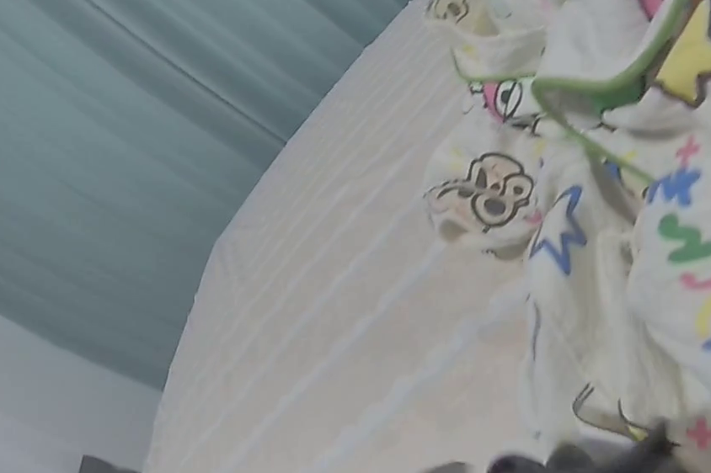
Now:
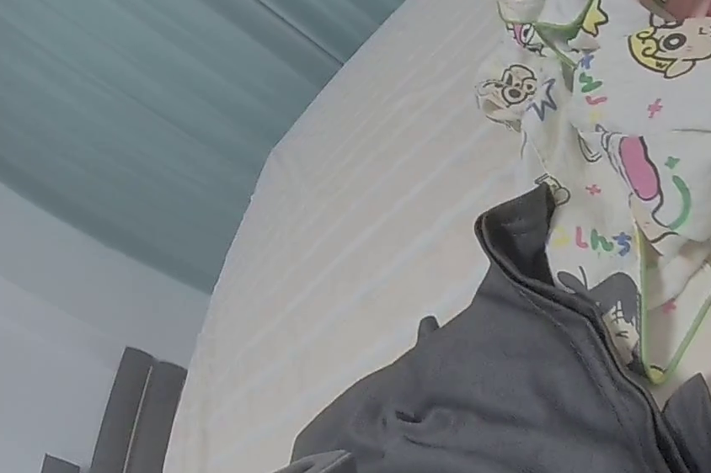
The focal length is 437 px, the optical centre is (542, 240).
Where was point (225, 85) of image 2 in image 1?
[166, 171]
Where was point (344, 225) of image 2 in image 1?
[276, 364]
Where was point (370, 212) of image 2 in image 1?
[304, 352]
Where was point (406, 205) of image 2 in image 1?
[347, 353]
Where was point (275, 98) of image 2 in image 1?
[219, 183]
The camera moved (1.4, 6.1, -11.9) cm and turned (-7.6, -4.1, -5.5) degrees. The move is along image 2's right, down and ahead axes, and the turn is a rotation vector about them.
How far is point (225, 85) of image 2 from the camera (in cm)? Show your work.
Match in image 1: (166, 171)
Lens distortion: too large to triangulate
Depth by eye ≈ 141.9 cm
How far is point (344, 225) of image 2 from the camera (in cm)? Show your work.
Match in image 1: (276, 364)
Lens distortion: too large to triangulate
Depth by eye ≈ 50.9 cm
